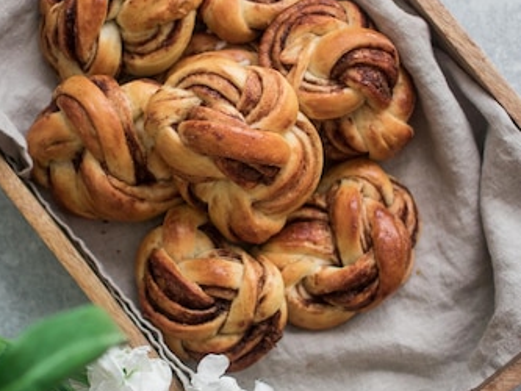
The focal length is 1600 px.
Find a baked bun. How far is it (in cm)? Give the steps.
Position in the image: (235, 143)
Edges: (180, 63), (285, 219)
Size in pixels = √((285 - 180)² + (219 - 63)²) = 188 px
True size ≈ 11.2 cm
Depth = focal length × true size / size in pixels = 1600 × 11.2 / 188 = 95.3 cm
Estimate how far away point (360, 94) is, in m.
0.98
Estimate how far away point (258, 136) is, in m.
0.93
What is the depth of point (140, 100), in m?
0.98
